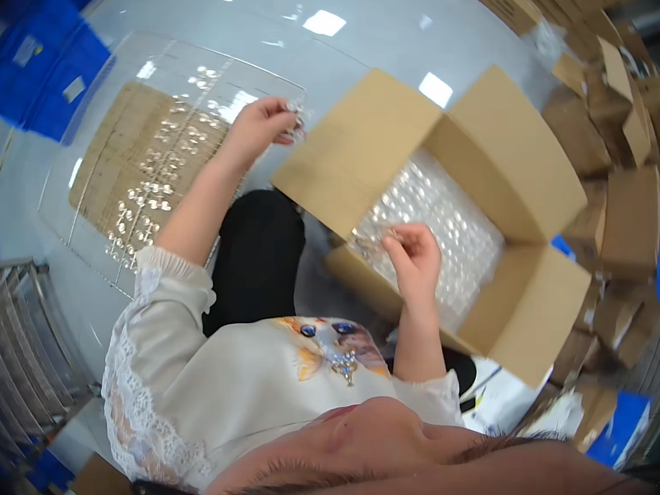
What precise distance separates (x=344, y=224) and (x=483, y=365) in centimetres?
62.0

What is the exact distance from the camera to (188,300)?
11.49 inches

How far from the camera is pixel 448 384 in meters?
0.37

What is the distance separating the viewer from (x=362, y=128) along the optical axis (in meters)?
0.43

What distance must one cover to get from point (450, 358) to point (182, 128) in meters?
0.81

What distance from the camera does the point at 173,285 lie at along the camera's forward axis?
28.7 centimetres

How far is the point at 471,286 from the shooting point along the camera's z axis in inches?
24.85

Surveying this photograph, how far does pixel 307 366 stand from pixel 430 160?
0.54 m

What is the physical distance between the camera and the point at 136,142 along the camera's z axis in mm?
423

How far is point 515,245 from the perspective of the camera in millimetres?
600

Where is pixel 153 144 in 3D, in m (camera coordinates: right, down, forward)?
(-0.367, -0.210, 0.432)

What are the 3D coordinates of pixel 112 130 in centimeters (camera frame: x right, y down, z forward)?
(-49.2, -25.7, 40.5)

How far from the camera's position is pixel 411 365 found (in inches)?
14.28

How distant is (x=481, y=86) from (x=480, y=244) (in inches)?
16.12

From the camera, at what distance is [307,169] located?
427 millimetres

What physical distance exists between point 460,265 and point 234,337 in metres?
0.57

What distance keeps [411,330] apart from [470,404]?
59.1cm

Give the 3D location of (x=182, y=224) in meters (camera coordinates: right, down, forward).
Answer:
(-0.190, -0.029, 0.303)
